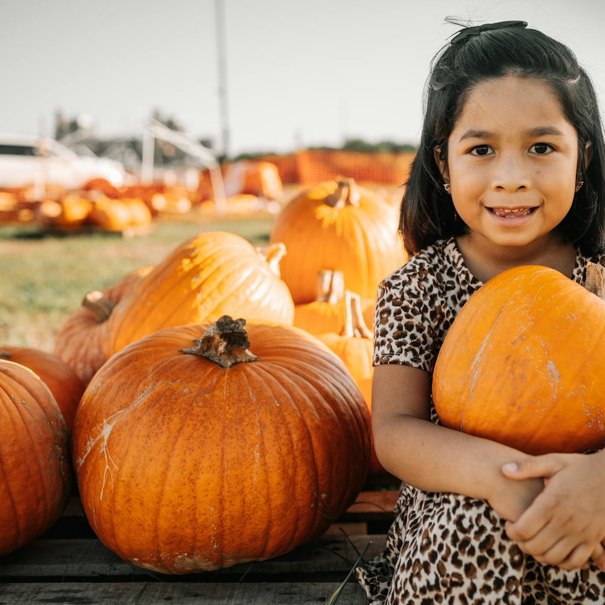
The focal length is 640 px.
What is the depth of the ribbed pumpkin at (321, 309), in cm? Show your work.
Endpoints: (321, 271), (320, 334)
Real span ~ 27.8 cm
Apparent span = sqrt((321 - 320)**2 + (334 - 271)**2) = 63 px
Depth = focal length * real span / apparent span = 640 * 27.8 / 63 = 282.4 cm
